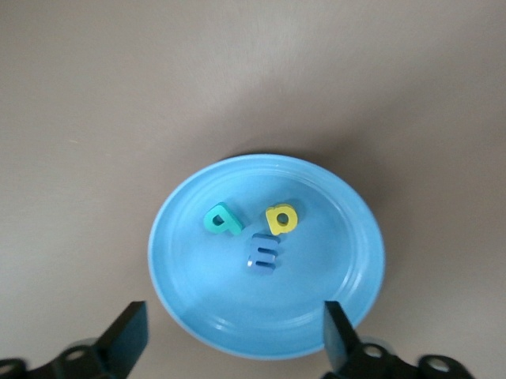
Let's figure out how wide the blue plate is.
Roughly 19.5 centimetres.
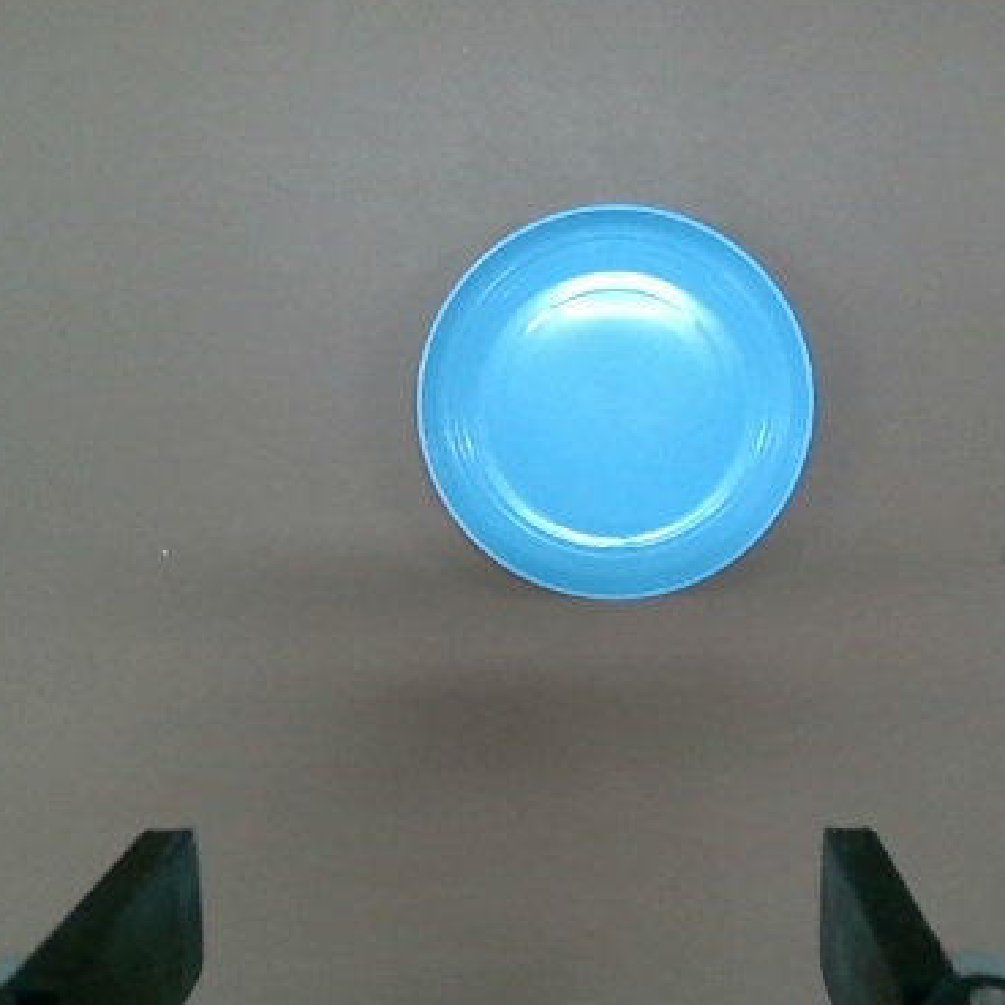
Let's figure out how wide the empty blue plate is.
Roughly 19.8 centimetres.
